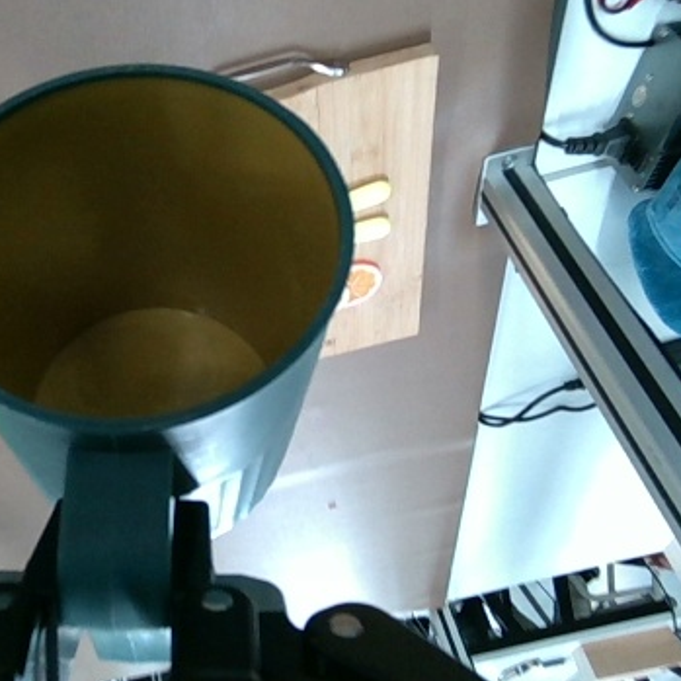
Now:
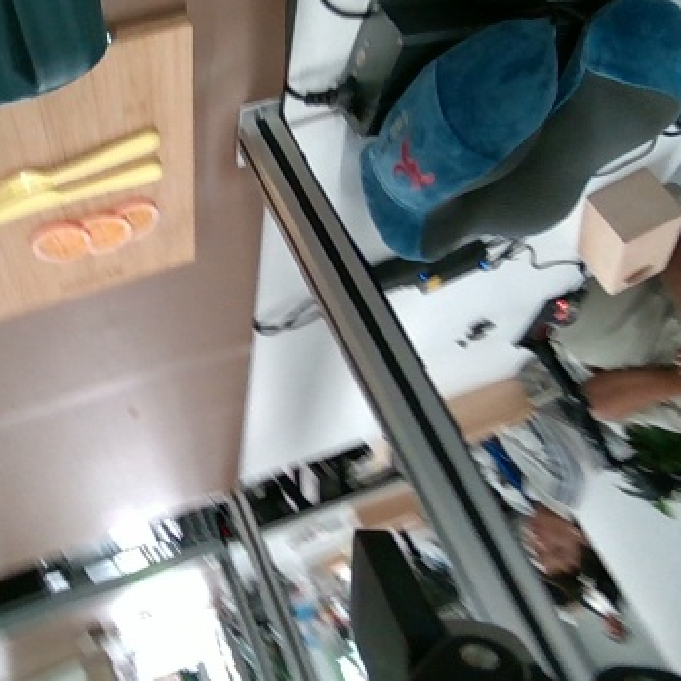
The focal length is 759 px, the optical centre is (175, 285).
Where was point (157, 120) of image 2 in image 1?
[388, 166]
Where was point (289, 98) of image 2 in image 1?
[544, 146]
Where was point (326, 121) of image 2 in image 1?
[587, 175]
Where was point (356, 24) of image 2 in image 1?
[635, 55]
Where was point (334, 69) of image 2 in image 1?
[602, 111]
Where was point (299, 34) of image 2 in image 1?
[561, 69]
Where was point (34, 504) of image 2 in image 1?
hidden
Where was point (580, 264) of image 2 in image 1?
out of view
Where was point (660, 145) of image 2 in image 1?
out of view
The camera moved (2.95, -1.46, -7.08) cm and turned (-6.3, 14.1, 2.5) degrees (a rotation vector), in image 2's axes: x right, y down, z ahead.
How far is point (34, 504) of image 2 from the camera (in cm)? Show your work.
In image 1: hidden, so can't triangulate
Estimated depth ≈ 139.9 cm
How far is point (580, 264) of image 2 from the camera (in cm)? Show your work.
In image 1: out of view, so can't triangulate
Estimated depth ≈ 135.5 cm
